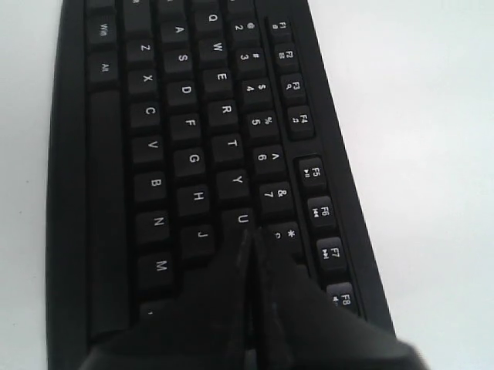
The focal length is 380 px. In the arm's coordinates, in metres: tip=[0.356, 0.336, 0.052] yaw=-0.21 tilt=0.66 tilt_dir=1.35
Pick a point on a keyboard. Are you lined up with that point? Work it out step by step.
Keyboard: at (196, 132)
Spot straight below the gripper: (246, 279)
Gap right in the image: about -0.026 m
Gap up in the image: about 0.068 m
Image right, in the arm's axes = (cos(yaw), sin(yaw)) = (cos(-0.21), sin(-0.21)) = (0.978, -0.208)
Image up, in the arm's axes = (-sin(yaw), cos(yaw)) = (0.208, 0.978)
Move = gap right * image right + gap up * image up = -0.026 * (0.978, -0.208) + 0.068 * (0.208, 0.978) = (-0.011, 0.072) m
New position = tip + move = (0.356, 0.336) + (-0.011, 0.072) = (0.345, 0.408) m
Length of the move = sqrt((-0.011)^2 + 0.072^2) = 0.073 m
Lined up (within 0.02 m)? 0.073 >= 0.02, so no
